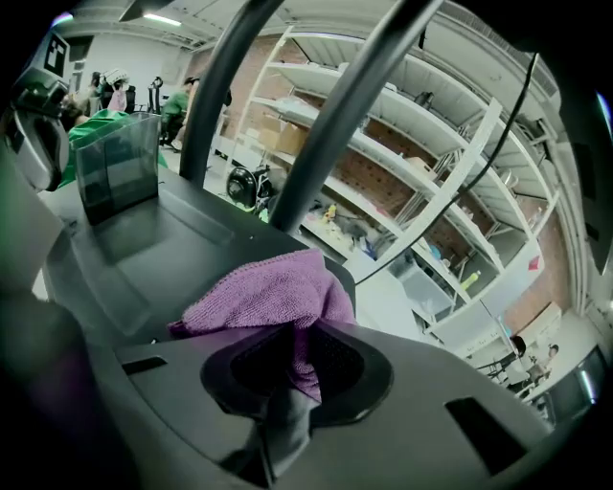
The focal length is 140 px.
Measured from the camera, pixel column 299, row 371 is 9.8 cm away.
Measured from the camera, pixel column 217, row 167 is 182.4 cm away.
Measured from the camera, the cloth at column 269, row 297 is 9.6 cm away.
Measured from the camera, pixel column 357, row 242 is 143.6 cm away.
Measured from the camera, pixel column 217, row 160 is 203.8 cm away.
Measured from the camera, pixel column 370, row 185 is 150.1 cm away.
